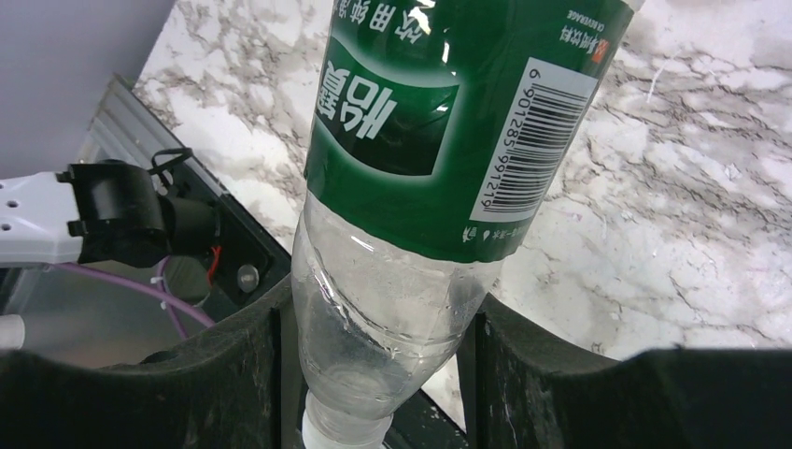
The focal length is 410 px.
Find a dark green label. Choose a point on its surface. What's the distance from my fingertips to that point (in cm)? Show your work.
Where the fingertips would meet: pixel (380, 277), depth ≈ 14.9 cm
Dark green label: pixel (460, 79), depth ≈ 6.8 cm
Forward = object depth - fingertip depth = 6.8 - 14.9 = -8.1 cm
Right of the fingertips ≈ 1.7 cm
Down from the fingertips ≈ -4.3 cm
Straight-line distance = √(forward² + right² + down²) = √((-8.1)² + 1.7² + (-4.3)²) = 9.3 cm
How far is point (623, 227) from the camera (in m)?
0.29
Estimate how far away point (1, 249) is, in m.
0.29
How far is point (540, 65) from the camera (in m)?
0.07
